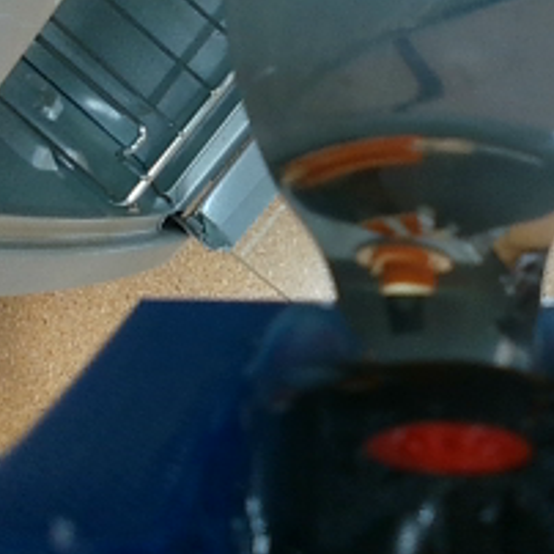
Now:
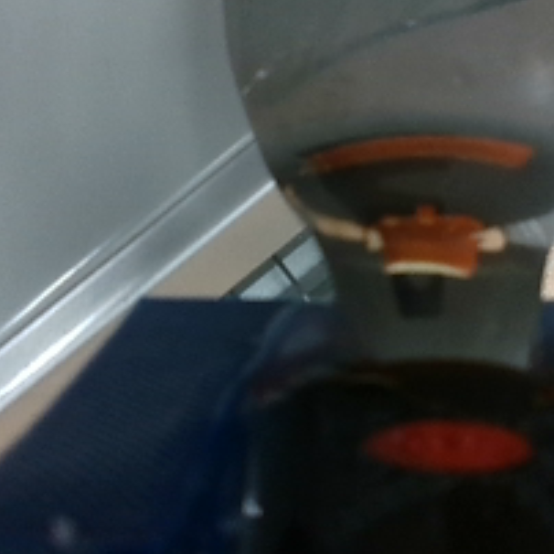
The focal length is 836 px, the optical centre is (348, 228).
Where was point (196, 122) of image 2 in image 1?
out of view
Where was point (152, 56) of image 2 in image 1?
out of view
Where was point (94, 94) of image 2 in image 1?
out of view
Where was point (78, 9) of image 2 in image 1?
out of view
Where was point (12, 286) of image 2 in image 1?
out of view
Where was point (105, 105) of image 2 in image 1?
out of view
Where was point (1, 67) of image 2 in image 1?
out of view
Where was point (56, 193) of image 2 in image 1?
out of view
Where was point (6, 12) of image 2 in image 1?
out of view
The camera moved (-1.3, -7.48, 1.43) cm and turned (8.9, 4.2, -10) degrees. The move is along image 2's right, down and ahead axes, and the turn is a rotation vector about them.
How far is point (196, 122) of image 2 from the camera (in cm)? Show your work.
Same point in image 1: out of view, so can't triangulate
Depth by eye ≈ 15.6 cm
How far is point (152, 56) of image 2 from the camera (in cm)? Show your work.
Same point in image 1: out of view, so can't triangulate
Depth by eye ≈ 15.7 cm
